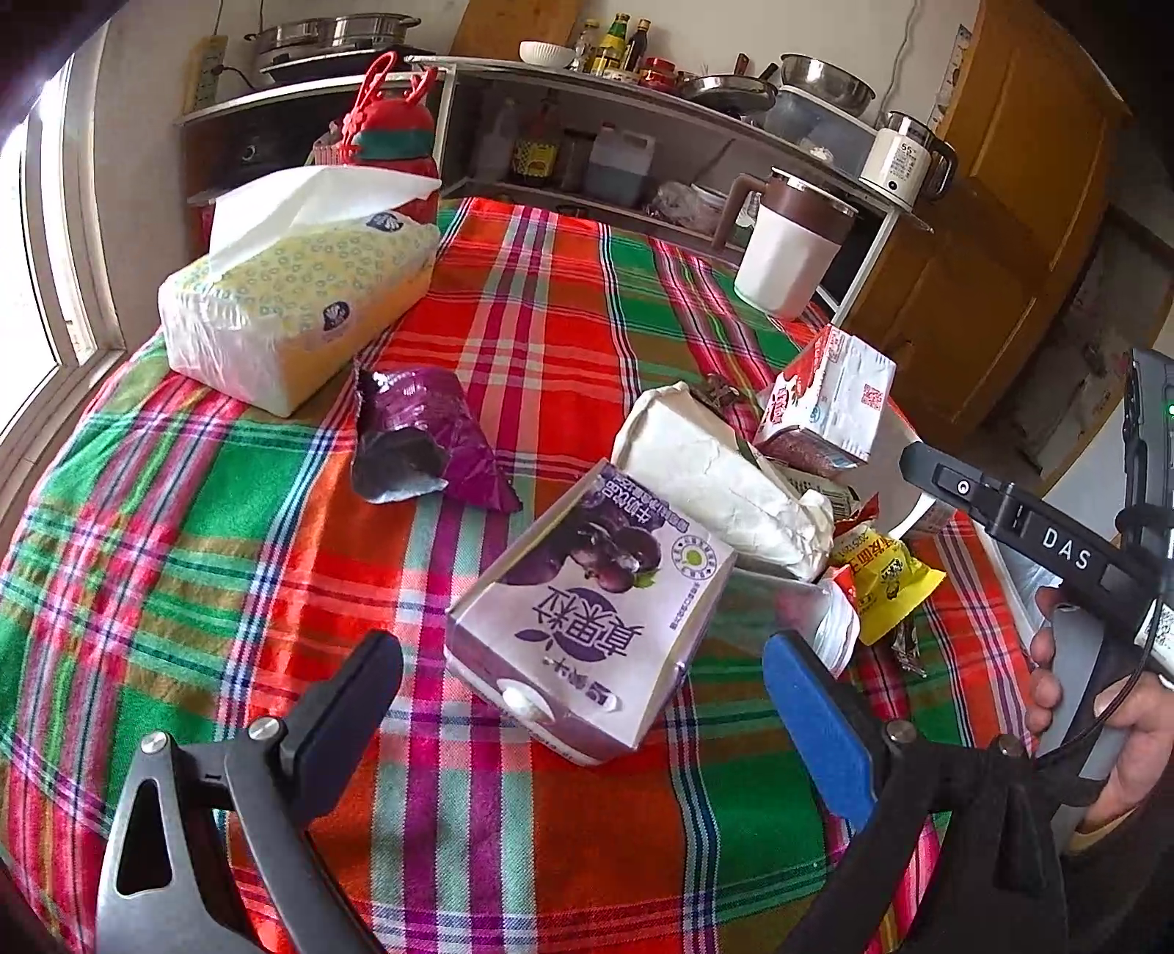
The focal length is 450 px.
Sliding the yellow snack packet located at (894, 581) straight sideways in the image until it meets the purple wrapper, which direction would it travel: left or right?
Left.
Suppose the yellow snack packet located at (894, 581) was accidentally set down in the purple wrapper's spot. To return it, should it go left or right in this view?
Right.
